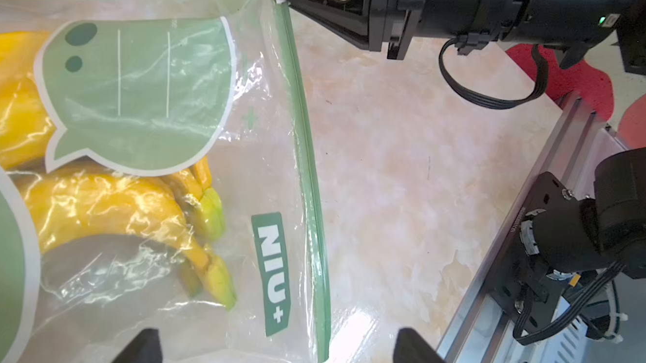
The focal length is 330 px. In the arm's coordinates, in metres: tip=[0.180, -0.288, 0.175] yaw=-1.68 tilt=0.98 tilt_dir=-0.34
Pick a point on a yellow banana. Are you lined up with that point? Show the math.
Yellow banana: pixel (80, 203)
Going straight down, the gripper lands at: (210, 339)
Offset right in the picture ~ -0.079 m
Offset up in the picture ~ 0.055 m
Picture right, in the arm's axes = (cos(yaw), sin(yaw)) = (cos(-1.68), sin(-1.68)) = (-0.109, -0.994)
Picture up, in the arm's axes = (-sin(yaw), cos(yaw)) = (0.994, -0.109)
Move = offset right * picture right + offset up * picture up = -0.079 * (-0.109, -0.994) + 0.055 * (0.994, -0.109) = (0.063, 0.073) m
Goal = tip + move = (0.180, -0.288) + (0.063, 0.073) = (0.243, -0.215) m
Distance to move = sqrt(0.063**2 + 0.073**2) = 0.096 m
Lined up (within 0.02 m)? 0.096 >= 0.02, so no
